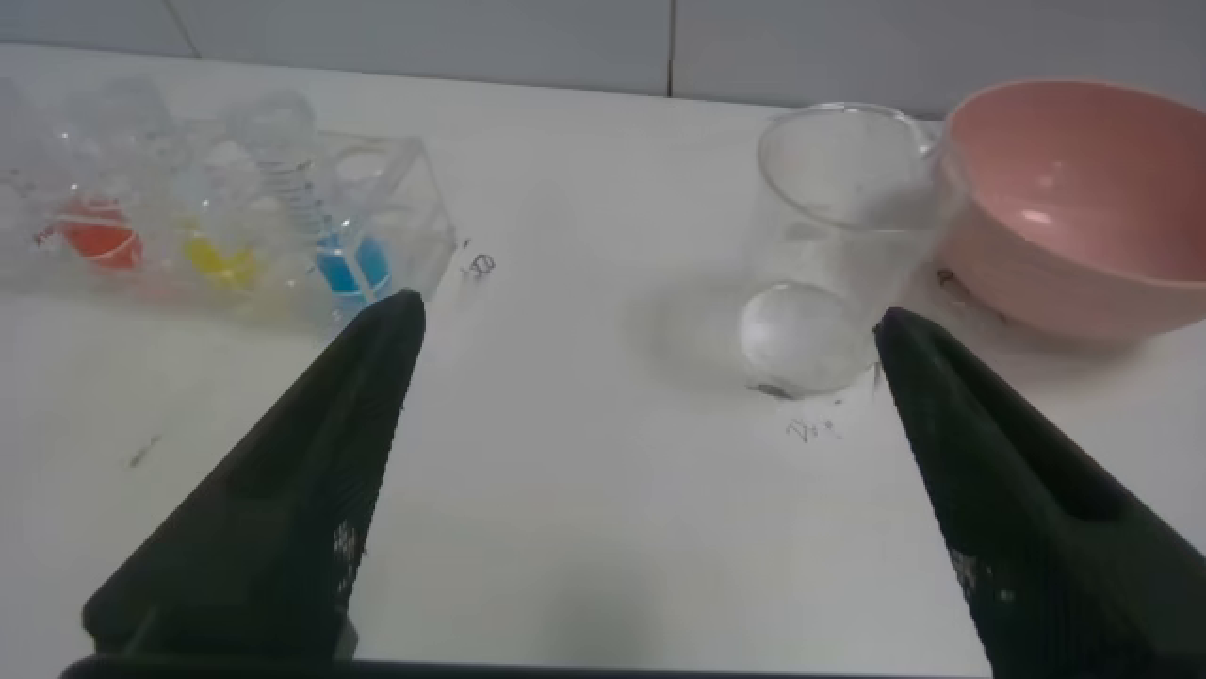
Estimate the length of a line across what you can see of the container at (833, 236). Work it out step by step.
Physical size: about 12.7 cm
Edges: (829, 392), (862, 105)
Size in pixels = sqrt((862 - 829)^2 + (392 - 105)^2) = 289 px
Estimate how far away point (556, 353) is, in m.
0.31
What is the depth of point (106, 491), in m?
0.27
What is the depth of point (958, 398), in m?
0.09
